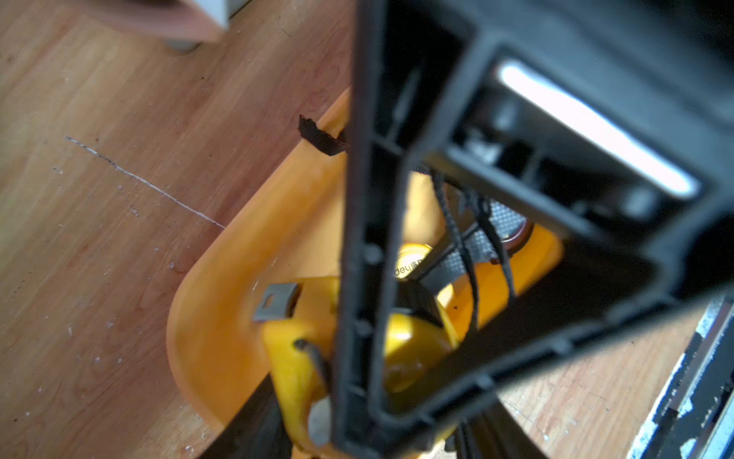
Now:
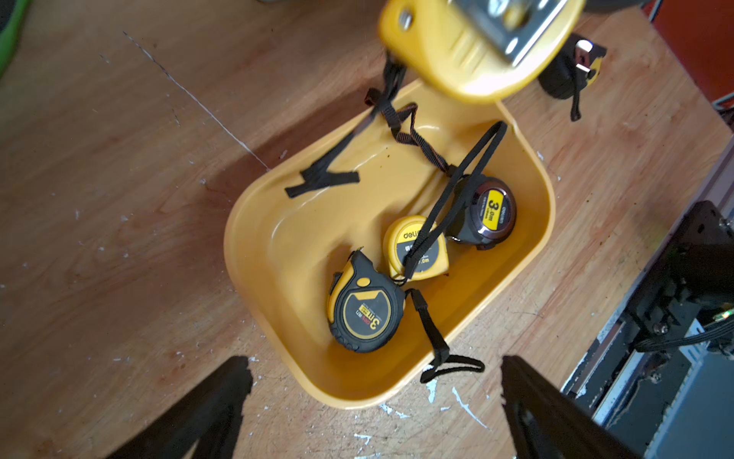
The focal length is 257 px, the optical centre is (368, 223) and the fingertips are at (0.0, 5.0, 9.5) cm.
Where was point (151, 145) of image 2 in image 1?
[117, 242]
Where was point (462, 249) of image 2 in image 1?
[476, 265]
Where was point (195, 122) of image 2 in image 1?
[151, 206]
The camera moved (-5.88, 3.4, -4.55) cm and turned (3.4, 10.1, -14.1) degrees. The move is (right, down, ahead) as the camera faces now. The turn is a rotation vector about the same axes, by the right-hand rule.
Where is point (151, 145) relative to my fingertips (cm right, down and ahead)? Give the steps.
Match in image 1: (117, 242)
Lens distortion: small
Corrected for the turn = (117, 242) rotated by (-3.4, -10.1, 14.1) degrees = (11, 181)
Parallax in x = 11 − 151 = -140 px
Pixels from centre = 11 − 368 = -357 px
Depth = (focal length × move right − pixels from centre × move ahead) ÷ parallax = (257 × (-5.88) − (-357) × (-4.55)) ÷ (-140) = (-1511.16 − 1624.35) ÷ (-140) = -3135.51 ÷ (-140) = 22.4 cm
Right of the camera ≈ -19.0 cm
Down from the camera ≈ -6.4 cm
Offset = (right, down, depth) − fingertips = (-19.0, -6.4, 22.4) − (0.0, 5.0, 9.5) = (-19.0, -11.4, 12.9) cm
Between the fingers? no
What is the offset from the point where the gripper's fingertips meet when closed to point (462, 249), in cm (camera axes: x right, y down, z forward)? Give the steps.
Match in image 1: (476, 265)
Lens distortion: small
Corrected for the turn = (476, 265) rotated by (-3.4, -10.1, 14.1) degrees = (413, 297)
Parallax in x = 413 − 462 = -49 px
Pixels from centre = 413 − 368 = 45 px
Depth = (focal length × move right − pixels from centre × move ahead) ÷ parallax = (257 × (-5.88) − 45 × (-4.55)) ÷ (-49) = (-1511.16 − (-204.75)) ÷ (-49) = -1306.41 ÷ (-49) = 26.7 cm
Right of the camera ≈ 9.8 cm
Down from the camera ≈ 2.5 cm
Offset = (right, down, depth) − fingertips = (9.8, 2.5, 26.7) − (0.0, 5.0, 9.5) = (9.8, -2.5, 17.2) cm
Between the fingers? no
